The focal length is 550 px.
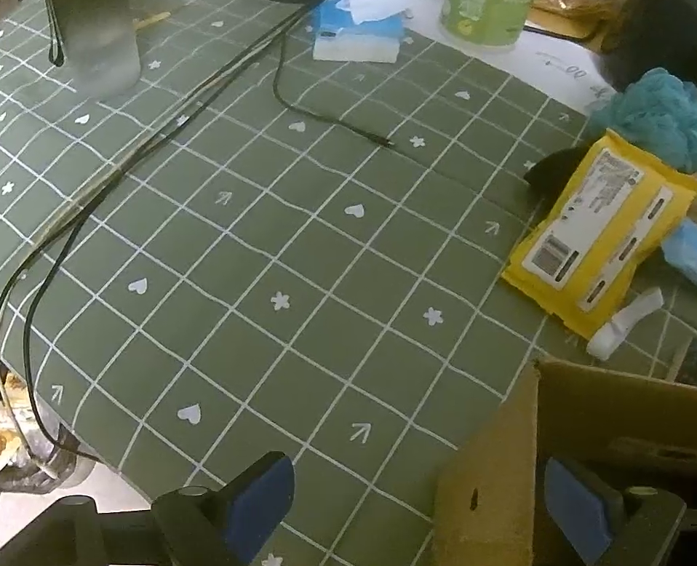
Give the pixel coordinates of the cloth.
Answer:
(222,260)

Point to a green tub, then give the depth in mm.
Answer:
[487,0], 487 mm

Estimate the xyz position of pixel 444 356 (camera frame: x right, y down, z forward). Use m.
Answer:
(0.063, 0.048, 0.350)

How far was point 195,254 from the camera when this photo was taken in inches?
14.95

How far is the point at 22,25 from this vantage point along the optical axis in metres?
0.541

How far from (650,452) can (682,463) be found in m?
0.024

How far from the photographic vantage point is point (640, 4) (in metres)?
0.460

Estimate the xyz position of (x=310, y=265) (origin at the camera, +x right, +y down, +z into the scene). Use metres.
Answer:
(-0.027, -0.013, 0.380)

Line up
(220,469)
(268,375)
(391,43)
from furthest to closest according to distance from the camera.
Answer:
(391,43) → (268,375) → (220,469)

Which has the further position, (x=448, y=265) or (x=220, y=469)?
(x=448, y=265)

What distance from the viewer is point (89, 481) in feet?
2.834

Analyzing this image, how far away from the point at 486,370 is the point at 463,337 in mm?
27

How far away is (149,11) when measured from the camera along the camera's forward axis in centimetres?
55.0

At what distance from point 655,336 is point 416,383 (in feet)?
0.653

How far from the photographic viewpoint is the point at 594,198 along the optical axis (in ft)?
1.133

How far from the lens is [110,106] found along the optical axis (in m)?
0.459

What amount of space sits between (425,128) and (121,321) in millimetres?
296

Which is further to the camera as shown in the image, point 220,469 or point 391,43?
point 391,43

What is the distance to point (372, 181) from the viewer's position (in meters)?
0.425
